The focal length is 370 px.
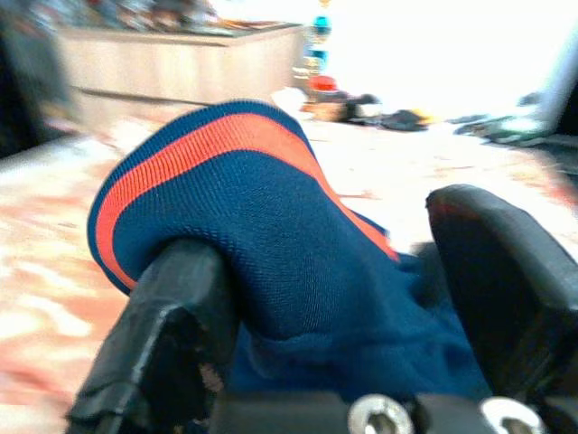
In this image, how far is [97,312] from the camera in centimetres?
29.6

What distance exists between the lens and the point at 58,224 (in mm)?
409

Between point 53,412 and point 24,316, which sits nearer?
point 53,412

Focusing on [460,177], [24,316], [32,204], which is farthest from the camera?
[460,177]

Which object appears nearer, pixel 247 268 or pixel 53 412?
pixel 247 268

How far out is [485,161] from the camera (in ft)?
2.183

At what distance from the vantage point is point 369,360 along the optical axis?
95 mm

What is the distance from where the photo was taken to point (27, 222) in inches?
16.15

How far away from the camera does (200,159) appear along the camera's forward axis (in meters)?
0.074

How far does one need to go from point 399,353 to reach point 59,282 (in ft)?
1.079

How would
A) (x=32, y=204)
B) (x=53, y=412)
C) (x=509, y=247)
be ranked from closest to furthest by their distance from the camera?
(x=509, y=247) → (x=53, y=412) → (x=32, y=204)

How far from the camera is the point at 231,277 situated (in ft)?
0.234

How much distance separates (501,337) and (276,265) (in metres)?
0.045

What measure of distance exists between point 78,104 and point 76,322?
40.72 inches

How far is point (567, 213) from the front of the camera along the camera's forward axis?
495mm

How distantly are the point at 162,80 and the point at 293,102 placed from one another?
1.356ft

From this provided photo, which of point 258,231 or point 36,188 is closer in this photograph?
point 258,231

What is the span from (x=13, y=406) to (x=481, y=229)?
0.287 m

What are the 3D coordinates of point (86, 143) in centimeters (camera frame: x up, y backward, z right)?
(12.5, -66.4, -37.4)

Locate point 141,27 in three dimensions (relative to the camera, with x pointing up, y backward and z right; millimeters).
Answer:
(499, -984, -404)

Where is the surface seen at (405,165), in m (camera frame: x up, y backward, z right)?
(0.079, -0.623, 0.197)

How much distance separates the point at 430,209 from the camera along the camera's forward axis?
4.16 inches

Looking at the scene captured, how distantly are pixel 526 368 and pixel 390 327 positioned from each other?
40 mm
